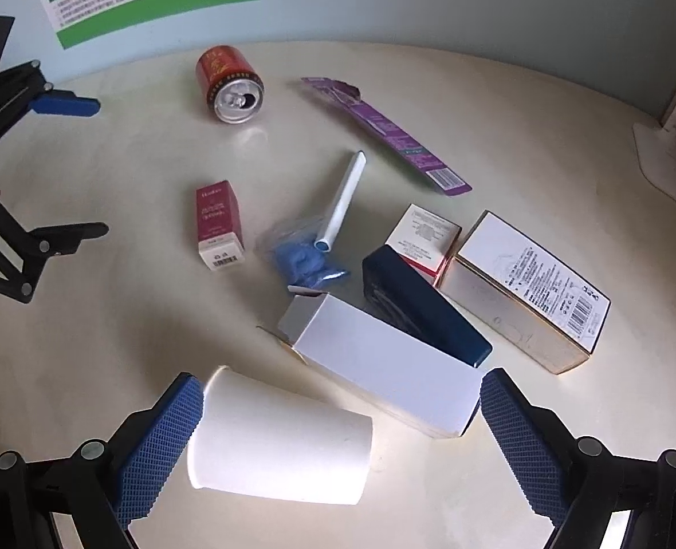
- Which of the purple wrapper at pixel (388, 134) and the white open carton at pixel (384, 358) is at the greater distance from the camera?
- The purple wrapper
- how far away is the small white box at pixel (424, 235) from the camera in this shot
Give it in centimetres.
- 22.5 cm
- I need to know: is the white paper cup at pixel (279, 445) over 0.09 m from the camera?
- Yes
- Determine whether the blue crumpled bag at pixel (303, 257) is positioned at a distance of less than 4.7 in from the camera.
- No
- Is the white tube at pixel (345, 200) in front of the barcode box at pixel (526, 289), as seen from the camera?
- No
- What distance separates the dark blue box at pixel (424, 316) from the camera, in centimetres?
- 19.4 cm
